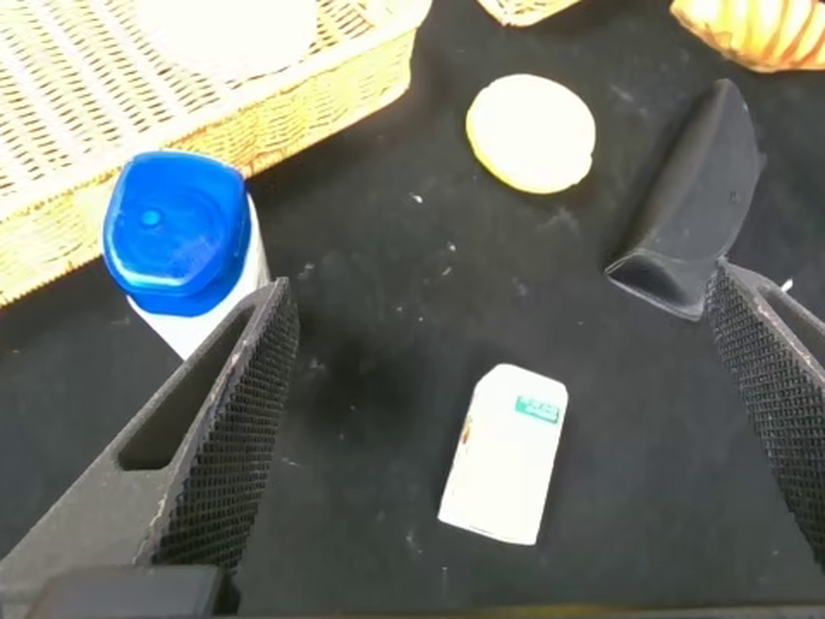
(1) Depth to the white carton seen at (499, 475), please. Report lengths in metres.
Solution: 0.260m
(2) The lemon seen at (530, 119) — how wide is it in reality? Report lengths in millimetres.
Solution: 81mm
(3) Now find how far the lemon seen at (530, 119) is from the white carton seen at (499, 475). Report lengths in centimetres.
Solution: 20.3cm
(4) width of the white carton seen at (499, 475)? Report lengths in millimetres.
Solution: 46mm
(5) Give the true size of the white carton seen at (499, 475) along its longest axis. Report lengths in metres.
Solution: 0.079m
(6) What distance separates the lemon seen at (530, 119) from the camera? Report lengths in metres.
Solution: 0.329m
